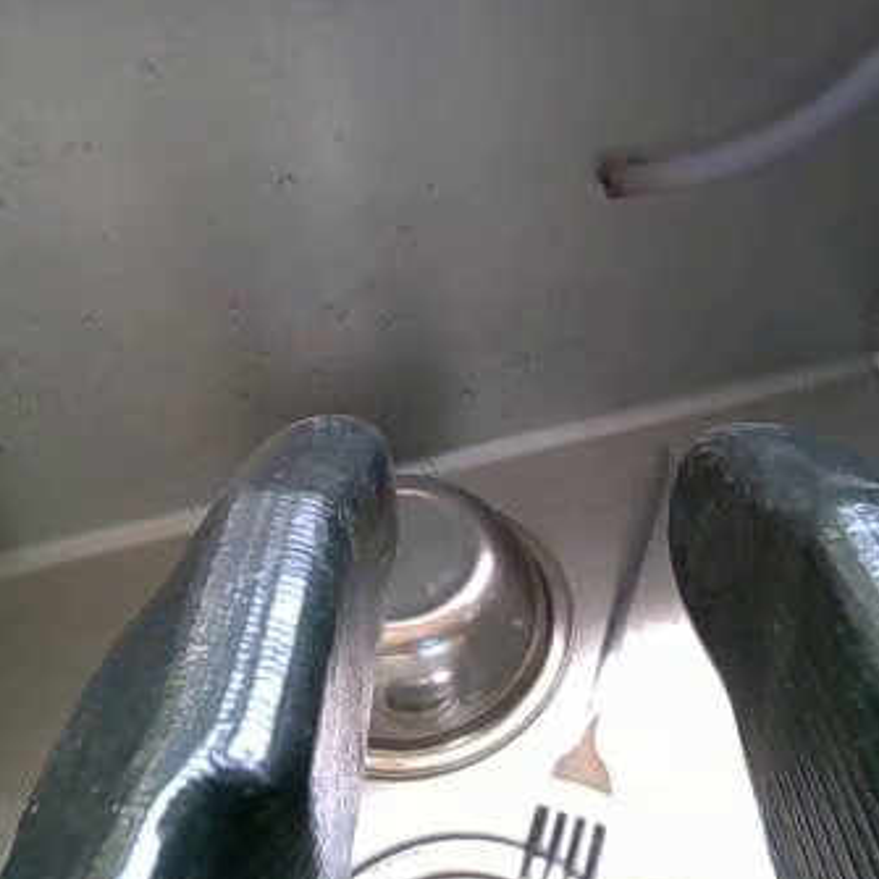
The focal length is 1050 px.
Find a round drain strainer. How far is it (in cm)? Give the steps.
Pixel: (473, 644)
Endpoints: (458, 764), (490, 506)
Size in the image = sqrt((490 - 458)**2 + (764 - 506)**2) = 260 px
Actual size ~ 9.1 cm
Distance = focal length * actual size / size in the image = 1050 * 9.1 / 260 = 36.8 cm
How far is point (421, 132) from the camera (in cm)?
34.8
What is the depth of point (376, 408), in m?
0.418
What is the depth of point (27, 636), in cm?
39.0
